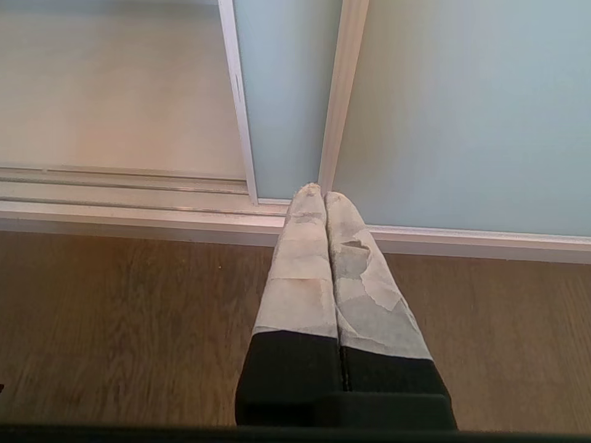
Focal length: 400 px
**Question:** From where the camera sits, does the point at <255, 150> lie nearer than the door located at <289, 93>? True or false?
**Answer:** False.

